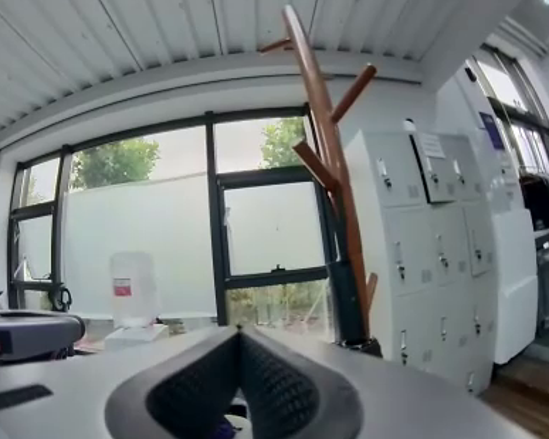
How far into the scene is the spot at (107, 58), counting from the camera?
I'd estimate 119.6cm.

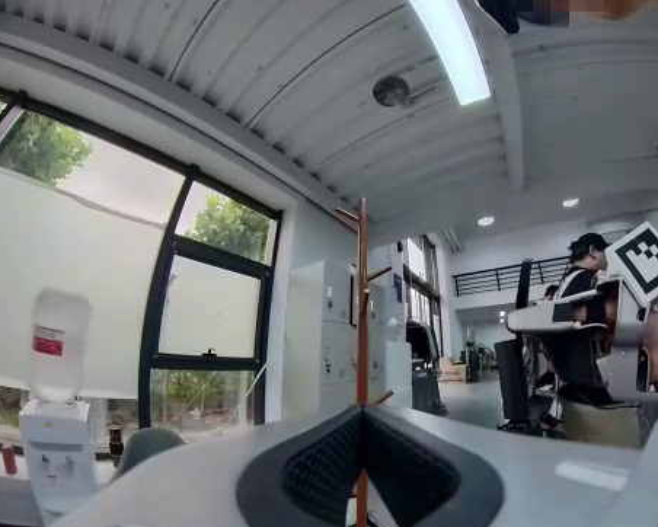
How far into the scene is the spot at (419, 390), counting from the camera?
I'd estimate 233.0cm.

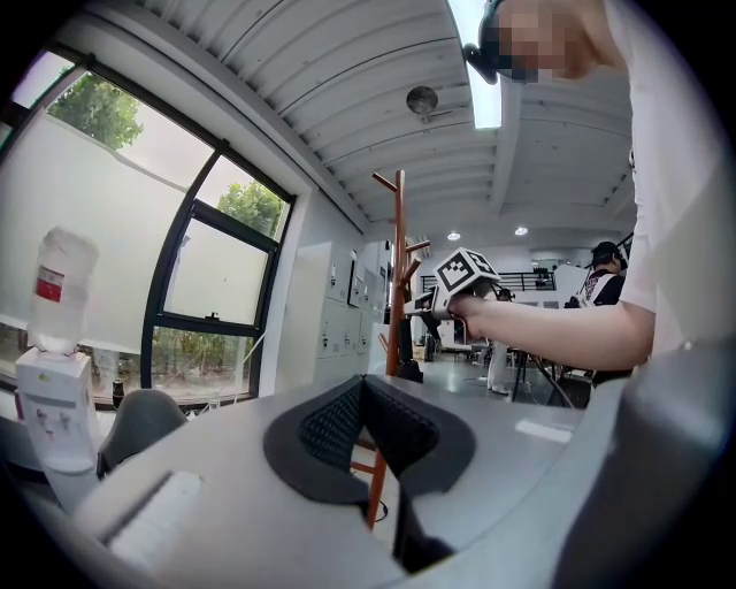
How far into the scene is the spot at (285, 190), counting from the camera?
I'd estimate 168.7cm.

